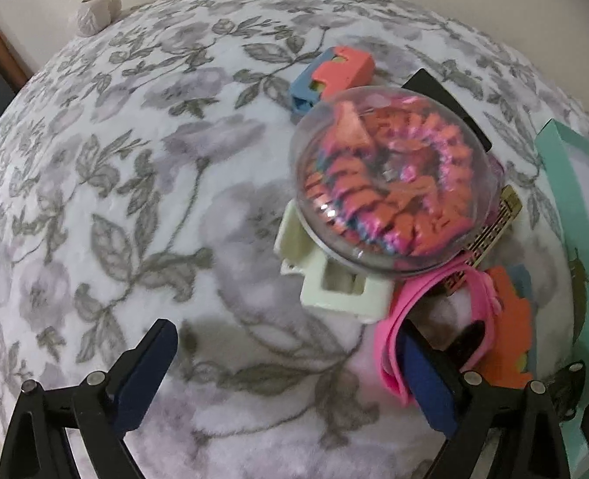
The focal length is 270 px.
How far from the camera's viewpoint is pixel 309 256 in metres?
0.106

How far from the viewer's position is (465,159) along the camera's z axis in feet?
0.253

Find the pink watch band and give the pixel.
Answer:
(392,331)

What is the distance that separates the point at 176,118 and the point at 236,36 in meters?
0.126

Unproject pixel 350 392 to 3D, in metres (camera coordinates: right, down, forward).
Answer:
(0.026, 0.068, 0.105)

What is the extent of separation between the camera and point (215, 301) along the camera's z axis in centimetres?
12.2

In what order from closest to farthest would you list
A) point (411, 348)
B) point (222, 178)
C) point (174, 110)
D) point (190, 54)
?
point (411, 348)
point (222, 178)
point (174, 110)
point (190, 54)

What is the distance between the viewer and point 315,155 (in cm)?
8.4

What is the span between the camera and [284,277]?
0.408 ft

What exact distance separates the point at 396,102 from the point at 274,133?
8.7cm

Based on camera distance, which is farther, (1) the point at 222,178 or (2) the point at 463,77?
(2) the point at 463,77

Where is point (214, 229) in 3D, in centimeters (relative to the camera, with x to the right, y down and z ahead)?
(-4.1, -0.5, 13.4)

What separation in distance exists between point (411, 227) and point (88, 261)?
17.3 centimetres

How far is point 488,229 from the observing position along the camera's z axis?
108 mm

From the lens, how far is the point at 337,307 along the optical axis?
9.5cm

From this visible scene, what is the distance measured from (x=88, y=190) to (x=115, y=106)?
0.093 m

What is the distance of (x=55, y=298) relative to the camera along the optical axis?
124 mm

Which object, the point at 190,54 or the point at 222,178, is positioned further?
the point at 190,54
